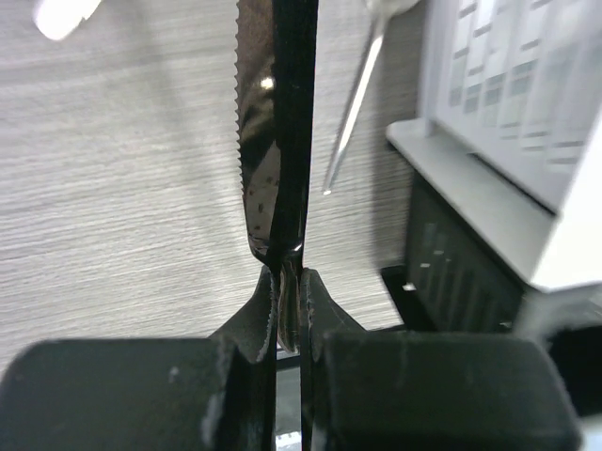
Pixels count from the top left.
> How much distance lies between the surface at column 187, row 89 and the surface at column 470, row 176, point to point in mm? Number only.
140
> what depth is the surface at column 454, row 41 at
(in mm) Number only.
157
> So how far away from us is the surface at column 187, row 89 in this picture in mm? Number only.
182
